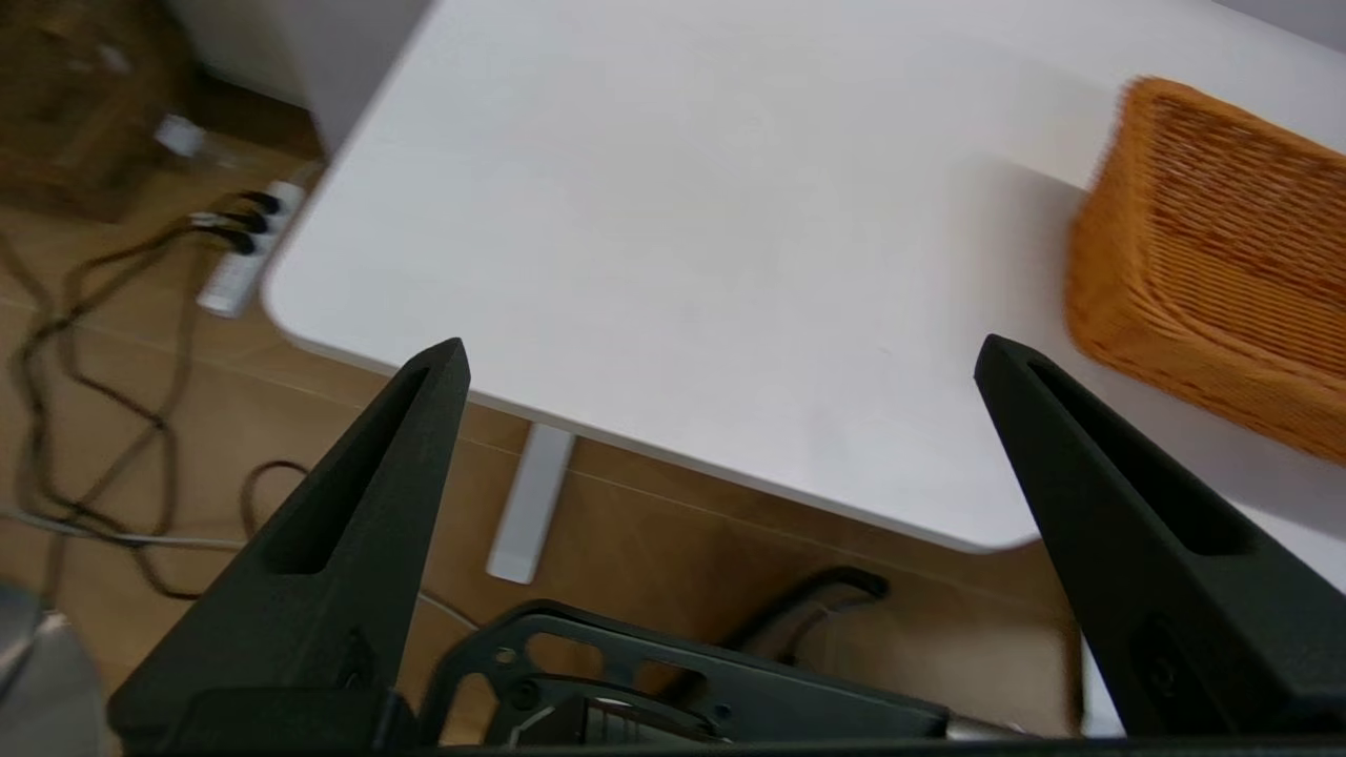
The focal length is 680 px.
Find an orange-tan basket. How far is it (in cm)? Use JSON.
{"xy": [1207, 234], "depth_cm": 46.6}
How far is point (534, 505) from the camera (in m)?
0.990
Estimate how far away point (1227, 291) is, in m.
0.460
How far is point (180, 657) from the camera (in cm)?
6.2
